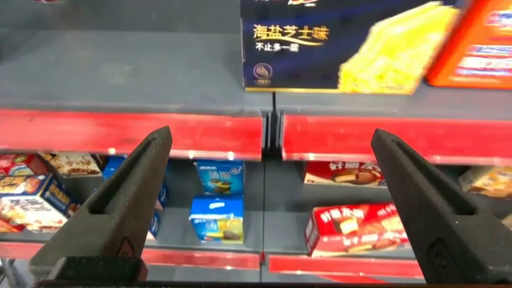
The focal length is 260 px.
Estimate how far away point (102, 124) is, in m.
0.245
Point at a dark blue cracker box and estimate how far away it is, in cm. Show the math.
Position in the image: (216, 217)
Edge pixels: (190, 219), (242, 219)
Span in the image = 242 - 190 = 52 px
Real span ≈ 9.9 cm
Depth = focal length × real span / span in the image = 260 × 9.9 / 52 = 49.5 cm
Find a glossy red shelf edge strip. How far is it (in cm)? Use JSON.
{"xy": [210, 136], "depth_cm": 25.2}
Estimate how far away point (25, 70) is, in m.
0.286
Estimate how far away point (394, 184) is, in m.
0.105
